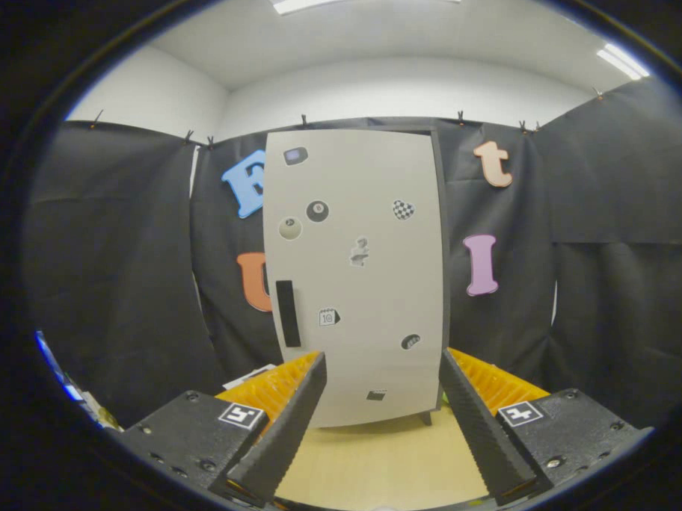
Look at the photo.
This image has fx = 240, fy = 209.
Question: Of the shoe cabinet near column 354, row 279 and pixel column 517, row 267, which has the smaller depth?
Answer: shoe cabinet near column 354, row 279

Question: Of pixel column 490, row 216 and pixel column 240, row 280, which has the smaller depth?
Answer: pixel column 490, row 216

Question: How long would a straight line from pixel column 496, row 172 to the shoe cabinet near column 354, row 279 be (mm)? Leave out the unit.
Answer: 964

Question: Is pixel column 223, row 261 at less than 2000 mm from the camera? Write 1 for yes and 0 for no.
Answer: 1

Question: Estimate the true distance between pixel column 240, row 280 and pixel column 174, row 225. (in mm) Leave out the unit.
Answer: 495

